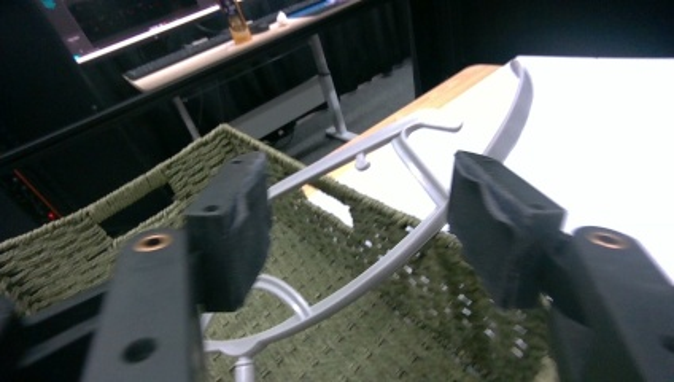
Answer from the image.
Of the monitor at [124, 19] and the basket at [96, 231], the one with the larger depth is the monitor.
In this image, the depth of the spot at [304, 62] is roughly 215cm.
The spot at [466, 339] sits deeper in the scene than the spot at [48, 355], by 15cm.
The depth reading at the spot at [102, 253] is 36cm.
